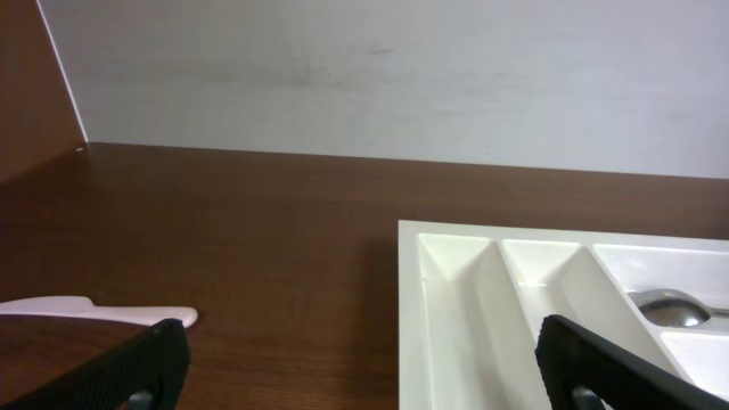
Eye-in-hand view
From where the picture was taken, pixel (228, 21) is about 534 millimeters away.
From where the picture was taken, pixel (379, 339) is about 301 millimeters away.
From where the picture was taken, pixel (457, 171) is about 586 millimeters away.
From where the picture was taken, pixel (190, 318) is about 311 millimeters away.
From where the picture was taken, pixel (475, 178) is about 567 millimeters away.
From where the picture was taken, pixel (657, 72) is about 524 millimeters away.
